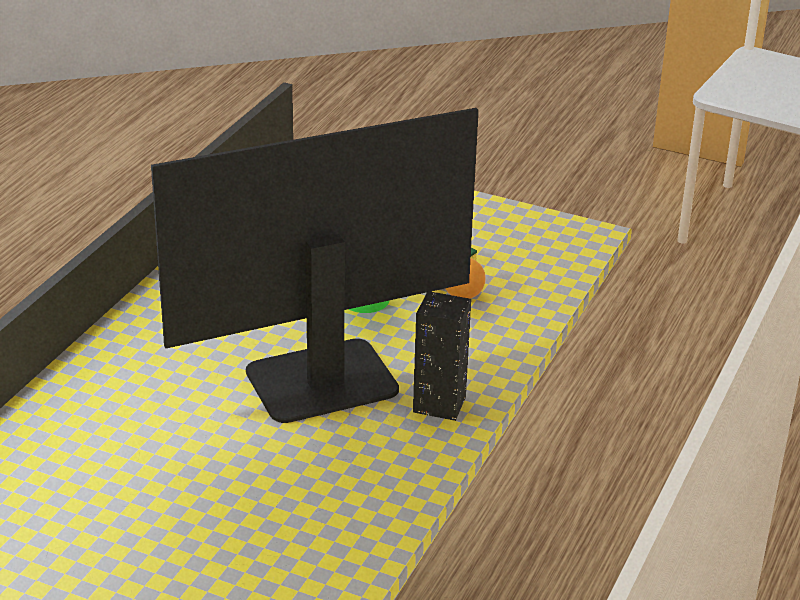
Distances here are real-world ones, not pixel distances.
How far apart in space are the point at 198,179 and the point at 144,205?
519 millimetres

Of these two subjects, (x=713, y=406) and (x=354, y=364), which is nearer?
(x=713, y=406)

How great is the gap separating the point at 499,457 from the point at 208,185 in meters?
1.65

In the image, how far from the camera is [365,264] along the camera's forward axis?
2547 millimetres

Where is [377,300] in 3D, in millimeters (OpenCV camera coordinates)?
(-36, 1, 2595)

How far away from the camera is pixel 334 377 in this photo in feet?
8.56

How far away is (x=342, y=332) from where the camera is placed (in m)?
2.57

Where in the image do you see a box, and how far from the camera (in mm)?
[441, 355], 2503 mm

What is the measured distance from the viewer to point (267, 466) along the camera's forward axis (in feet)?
8.07

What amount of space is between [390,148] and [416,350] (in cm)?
31.7

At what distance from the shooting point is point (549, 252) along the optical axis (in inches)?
117.83

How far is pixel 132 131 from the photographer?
5.16 metres

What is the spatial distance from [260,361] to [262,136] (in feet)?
2.19

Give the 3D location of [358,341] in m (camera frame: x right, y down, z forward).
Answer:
(-0.070, 0.070, 2.724)

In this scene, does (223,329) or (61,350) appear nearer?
(223,329)

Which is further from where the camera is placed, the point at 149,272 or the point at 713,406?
the point at 149,272

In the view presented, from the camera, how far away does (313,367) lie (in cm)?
258.1

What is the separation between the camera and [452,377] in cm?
251.9
